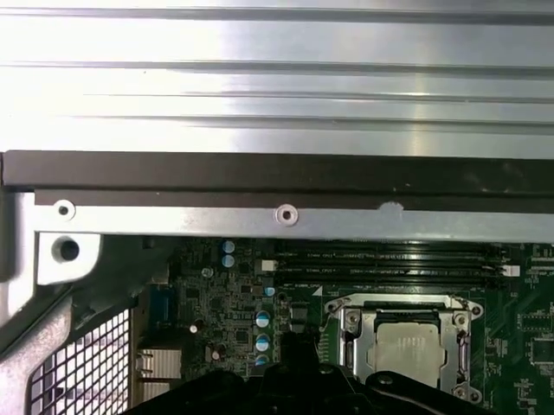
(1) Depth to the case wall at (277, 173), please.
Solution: approximately 76 millimeters
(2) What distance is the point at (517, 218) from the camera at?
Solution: approximately 75 millimeters
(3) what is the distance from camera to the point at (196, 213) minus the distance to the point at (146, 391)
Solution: approximately -121 millimeters
